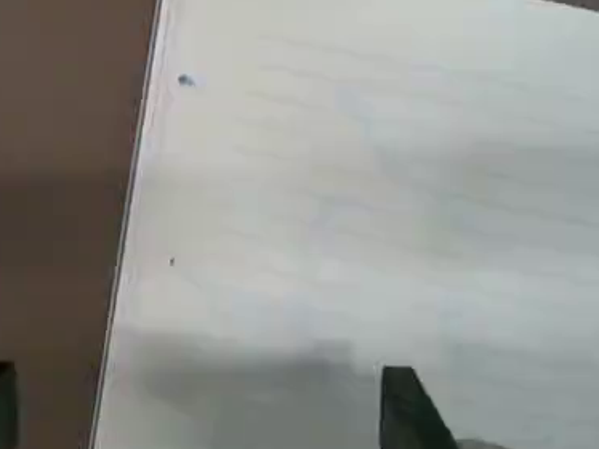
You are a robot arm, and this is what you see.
The in-plane displacement between the gripper axis and the notebook amounts to 0.07 m to the right and 0.04 m up.
The camera is separated from the notebook by 0.17 m.
